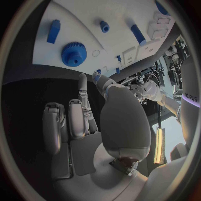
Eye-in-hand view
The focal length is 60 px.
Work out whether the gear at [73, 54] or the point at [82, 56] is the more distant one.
The point at [82, 56]
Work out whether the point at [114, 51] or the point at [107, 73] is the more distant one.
The point at [107, 73]
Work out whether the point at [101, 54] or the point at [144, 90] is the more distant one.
The point at [144, 90]
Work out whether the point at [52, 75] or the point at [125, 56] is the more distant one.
The point at [125, 56]
